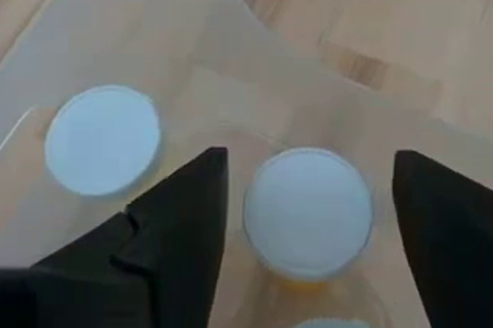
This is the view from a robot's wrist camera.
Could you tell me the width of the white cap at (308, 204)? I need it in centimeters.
2.3 centimeters.

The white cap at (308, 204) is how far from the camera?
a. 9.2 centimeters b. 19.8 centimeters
a

